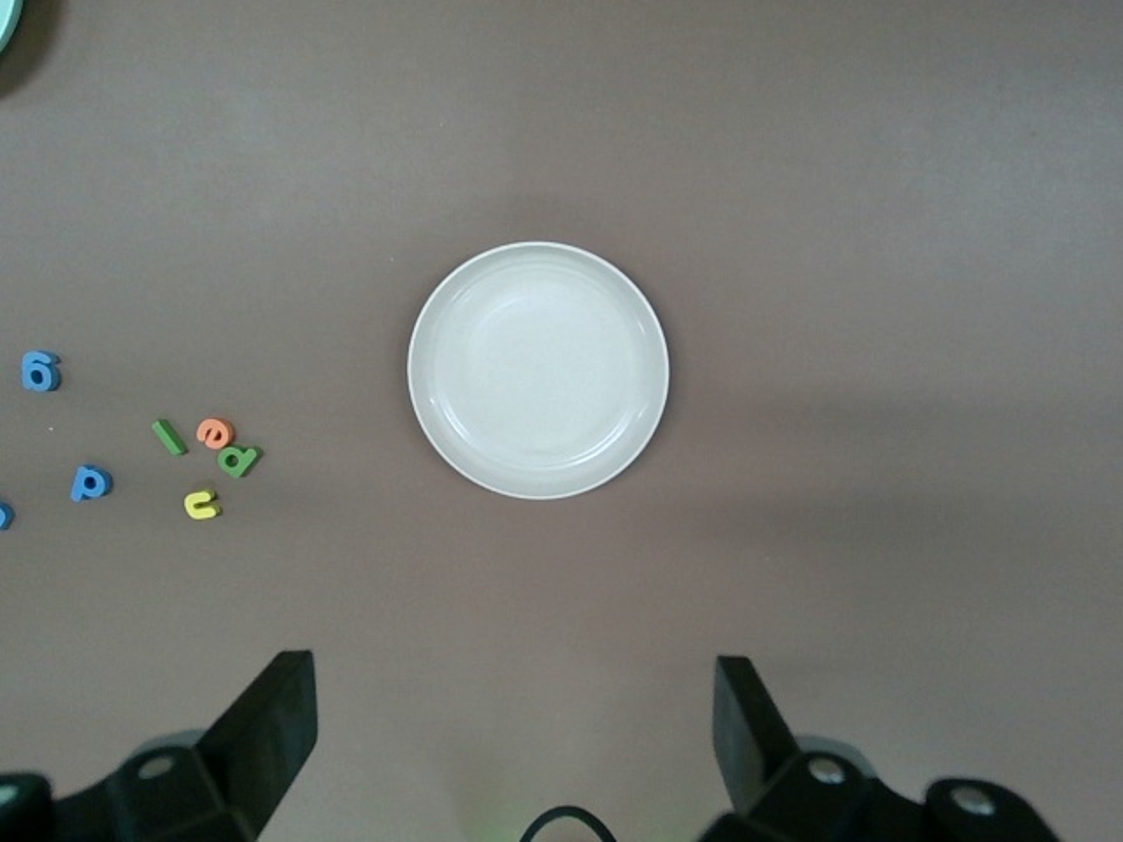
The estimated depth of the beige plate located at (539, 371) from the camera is 53.8 centimeters.
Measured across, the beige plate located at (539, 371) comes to 20.2 centimeters.
